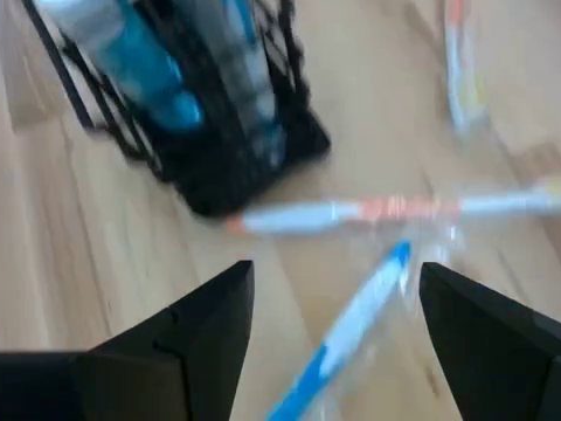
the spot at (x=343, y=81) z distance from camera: 22 cm
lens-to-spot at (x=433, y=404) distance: 17 cm
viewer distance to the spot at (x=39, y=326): 21 cm
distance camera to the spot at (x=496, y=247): 18 cm
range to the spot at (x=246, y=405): 18 cm
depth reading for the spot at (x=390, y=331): 18 cm
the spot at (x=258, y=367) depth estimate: 18 cm
